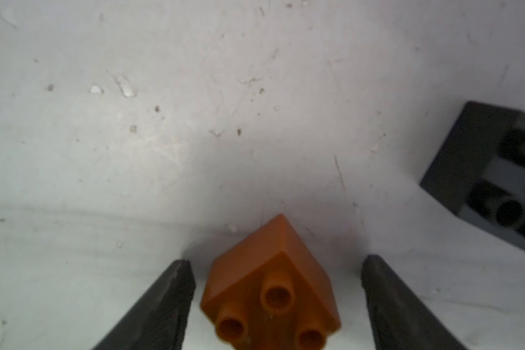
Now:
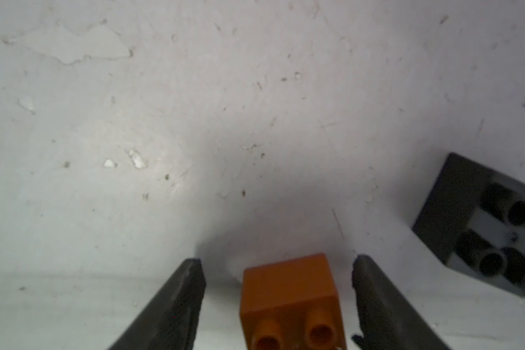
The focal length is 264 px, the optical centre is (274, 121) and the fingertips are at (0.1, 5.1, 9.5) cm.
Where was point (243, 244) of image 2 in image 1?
[236, 188]
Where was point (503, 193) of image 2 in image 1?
out of view
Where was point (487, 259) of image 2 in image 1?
[504, 207]
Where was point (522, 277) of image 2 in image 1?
out of view
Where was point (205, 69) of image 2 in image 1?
out of view
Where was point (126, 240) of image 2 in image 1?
[112, 175]
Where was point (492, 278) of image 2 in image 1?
[508, 231]
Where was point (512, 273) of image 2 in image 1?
out of view
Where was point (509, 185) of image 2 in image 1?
out of view
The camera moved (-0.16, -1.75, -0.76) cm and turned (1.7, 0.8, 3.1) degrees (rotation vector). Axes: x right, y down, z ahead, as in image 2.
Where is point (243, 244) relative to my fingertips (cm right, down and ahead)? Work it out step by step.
In image 1: (236, 188)
Lens distortion: small
Without the rotation = (236, 188) rotated by (-1.7, -0.8, -3.1) degrees = (236, 199)
Shift in y = 199 - 244 = -45 px
Pixels from centre = 199 - 121 = 78 px
Depth = (focal length * move down - pixels from centre * move ahead) / shift = (264 * (-1.75) - 78 * (-0.76)) / (-45) = (-462 - (-59.28)) / (-45) = -402.72 / (-45) = 8.9 cm
Right of the camera ~ -1.0 cm
Down from the camera ~ 3.9 cm
From the fingertips = (right, down, depth) - fingertips = (-1.0, 3.9, 8.9) - (0.1, 5.1, 9.5) = (-1.1, -1.2, -0.6) cm
Between the fingers? maybe
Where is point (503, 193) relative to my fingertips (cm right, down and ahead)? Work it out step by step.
In image 1: out of view, so can't triangulate
Estimated depth ~ 7.7 cm
Right of the camera = (x - centre x) * depth / focal length = (503 - 274) * 7.7 / 264 = 6.7 cm
Down from the camera = (y - centre y) * depth / focal length = (193 - 121) * 7.7 / 264 = 2.1 cm
From the fingertips = (right, down, depth) - fingertips = (6.7, 2.1, 7.7) - (0.1, 5.1, 9.5) = (6.6, -3.0, -1.8) cm
Between the fingers? no
